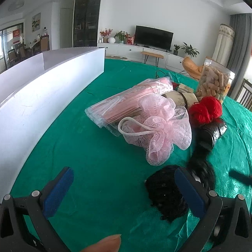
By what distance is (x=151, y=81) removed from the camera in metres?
0.234

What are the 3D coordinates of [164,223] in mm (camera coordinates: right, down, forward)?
(47, 114, 102)

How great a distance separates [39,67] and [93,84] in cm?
32.6

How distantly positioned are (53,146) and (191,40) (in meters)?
3.056

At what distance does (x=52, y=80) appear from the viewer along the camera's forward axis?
6.82 inches

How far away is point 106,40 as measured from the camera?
239.0cm

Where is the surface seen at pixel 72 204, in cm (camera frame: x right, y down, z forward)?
(-6.2, 9.1, 10.7)

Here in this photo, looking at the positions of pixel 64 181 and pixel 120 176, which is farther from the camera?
pixel 120 176

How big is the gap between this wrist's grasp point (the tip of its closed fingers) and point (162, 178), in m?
0.049

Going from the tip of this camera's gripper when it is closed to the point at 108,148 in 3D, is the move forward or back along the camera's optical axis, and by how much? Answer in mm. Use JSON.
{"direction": "forward", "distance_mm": 46}

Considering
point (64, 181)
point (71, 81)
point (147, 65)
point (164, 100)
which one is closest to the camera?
point (64, 181)

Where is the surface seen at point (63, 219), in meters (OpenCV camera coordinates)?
(-0.071, 0.106, 0.091)

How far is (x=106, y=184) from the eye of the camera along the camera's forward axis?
134 mm

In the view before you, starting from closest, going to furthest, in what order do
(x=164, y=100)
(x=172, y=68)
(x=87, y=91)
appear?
1. (x=164, y=100)
2. (x=87, y=91)
3. (x=172, y=68)

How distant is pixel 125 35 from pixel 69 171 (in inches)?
120.27

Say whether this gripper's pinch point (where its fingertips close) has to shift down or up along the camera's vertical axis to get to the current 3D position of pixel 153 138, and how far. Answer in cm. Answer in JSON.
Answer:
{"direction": "up", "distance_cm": 2.8}

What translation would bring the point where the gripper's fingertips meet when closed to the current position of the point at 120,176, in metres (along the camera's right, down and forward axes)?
(-0.004, 0.022, 0.016)

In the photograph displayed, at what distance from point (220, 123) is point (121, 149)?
216mm

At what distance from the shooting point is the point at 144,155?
0.565 ft

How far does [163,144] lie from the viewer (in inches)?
5.32

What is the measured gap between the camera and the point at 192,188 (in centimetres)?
6.9

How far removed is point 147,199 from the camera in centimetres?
12.5

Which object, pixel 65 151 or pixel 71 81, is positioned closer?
pixel 65 151

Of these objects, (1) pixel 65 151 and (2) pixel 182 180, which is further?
(1) pixel 65 151

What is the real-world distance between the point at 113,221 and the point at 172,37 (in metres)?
2.989

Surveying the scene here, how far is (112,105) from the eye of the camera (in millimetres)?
191

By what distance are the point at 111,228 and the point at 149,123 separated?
13.2 centimetres
